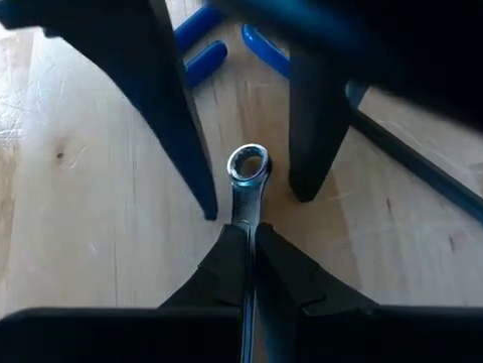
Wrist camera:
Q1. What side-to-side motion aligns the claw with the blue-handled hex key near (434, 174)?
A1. Roughly 5.0 cm right for the blue-handled hex key near (434, 174).

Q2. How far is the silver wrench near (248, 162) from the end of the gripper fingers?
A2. About 2.7 cm straight-line.

